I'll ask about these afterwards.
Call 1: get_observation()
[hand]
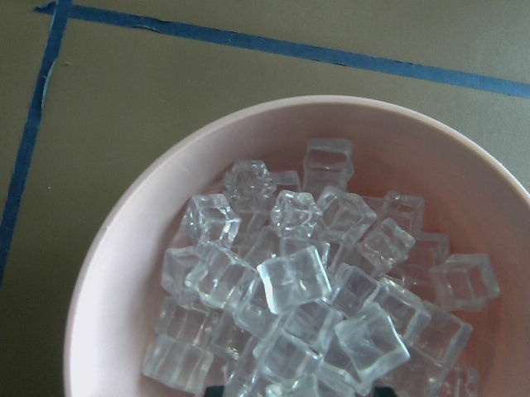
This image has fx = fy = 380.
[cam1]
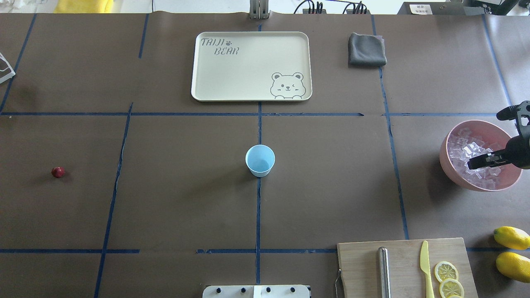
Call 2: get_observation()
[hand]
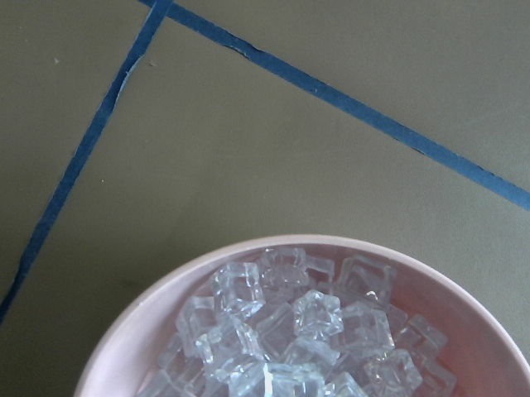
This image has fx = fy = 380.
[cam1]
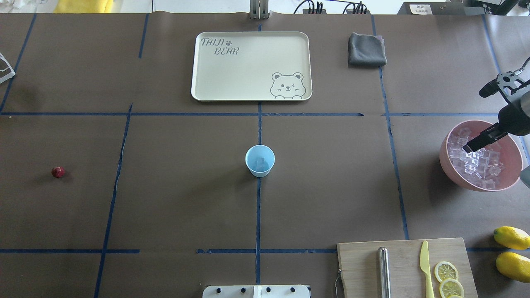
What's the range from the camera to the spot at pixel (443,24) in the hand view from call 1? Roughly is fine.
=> I'd say 265 mm.
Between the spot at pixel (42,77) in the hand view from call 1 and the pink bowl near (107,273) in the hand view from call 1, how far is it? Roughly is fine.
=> ~169 mm
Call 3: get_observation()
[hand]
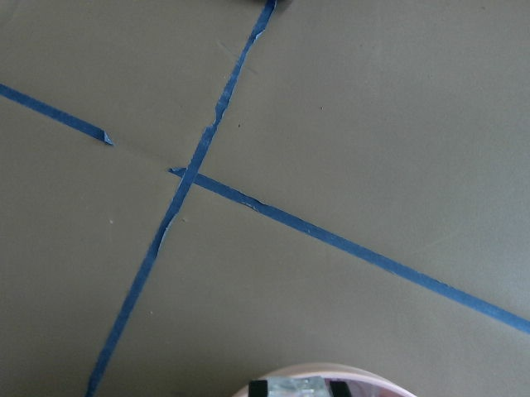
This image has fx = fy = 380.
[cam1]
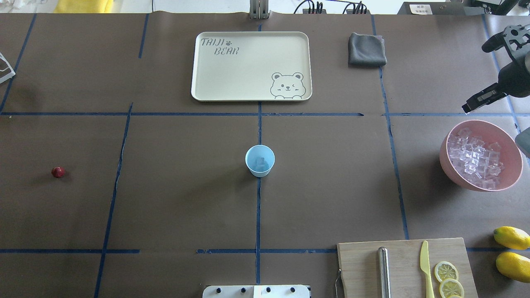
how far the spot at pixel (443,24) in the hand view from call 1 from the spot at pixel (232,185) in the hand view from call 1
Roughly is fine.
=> roughly 193 mm
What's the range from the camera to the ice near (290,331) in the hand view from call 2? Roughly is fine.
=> Roughly 195 mm from the viewpoint.
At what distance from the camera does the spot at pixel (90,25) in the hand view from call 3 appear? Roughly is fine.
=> I'd say 350 mm.
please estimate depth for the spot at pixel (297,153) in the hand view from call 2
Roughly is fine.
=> The depth is 250 mm.
